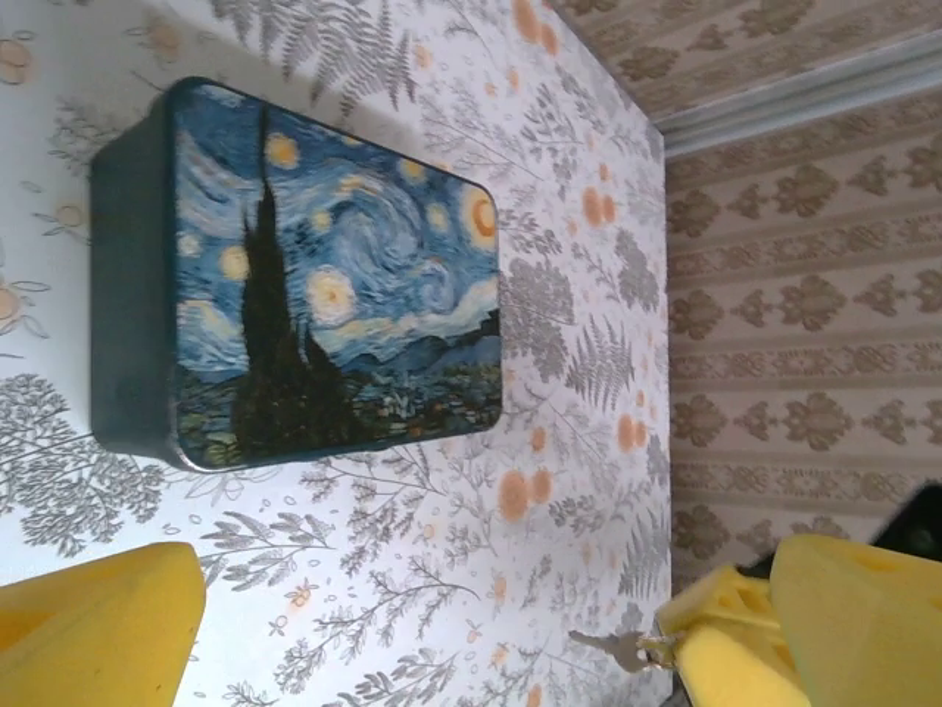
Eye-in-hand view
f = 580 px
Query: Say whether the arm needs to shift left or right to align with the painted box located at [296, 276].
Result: left
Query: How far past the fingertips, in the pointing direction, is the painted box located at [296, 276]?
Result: about 0.131 m
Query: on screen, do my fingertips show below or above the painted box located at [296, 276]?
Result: below
